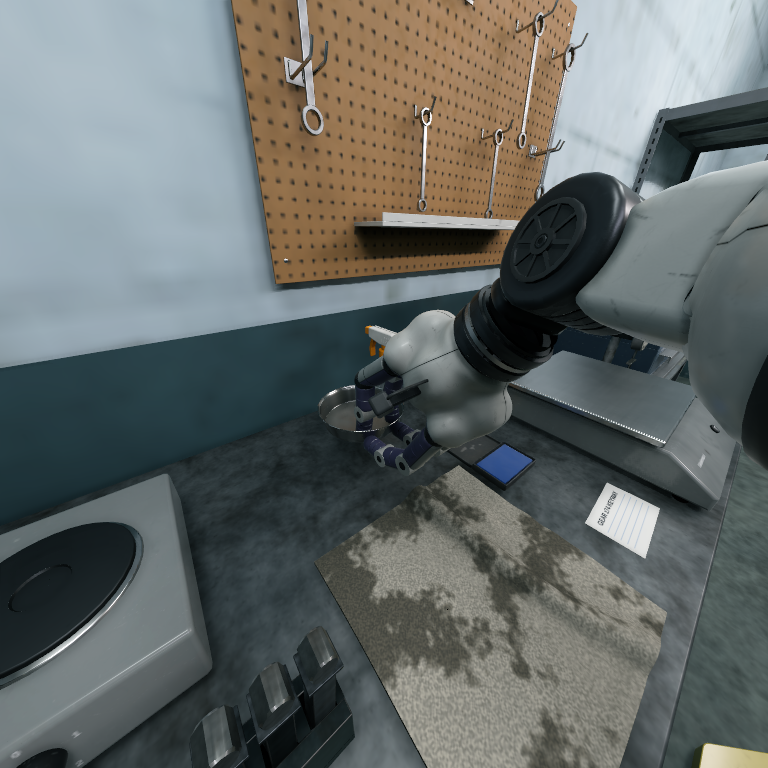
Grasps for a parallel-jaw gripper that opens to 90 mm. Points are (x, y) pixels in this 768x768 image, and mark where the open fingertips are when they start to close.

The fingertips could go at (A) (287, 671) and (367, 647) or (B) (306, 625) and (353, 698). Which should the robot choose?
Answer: B

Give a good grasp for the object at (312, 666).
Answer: [[293, 635], [347, 706]]

